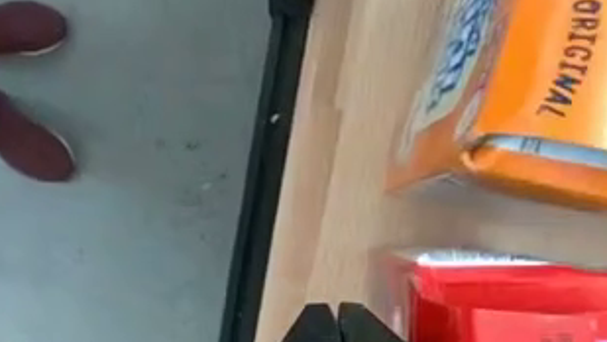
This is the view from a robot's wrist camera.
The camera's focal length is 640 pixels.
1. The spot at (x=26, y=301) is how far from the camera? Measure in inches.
45.6 in
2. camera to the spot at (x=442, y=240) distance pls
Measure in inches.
8.5 in
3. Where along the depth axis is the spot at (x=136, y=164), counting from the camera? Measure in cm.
116.2 cm
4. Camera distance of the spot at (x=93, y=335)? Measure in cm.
114.8 cm
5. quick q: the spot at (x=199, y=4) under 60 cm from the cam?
no
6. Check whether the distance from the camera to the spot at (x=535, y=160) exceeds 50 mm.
yes
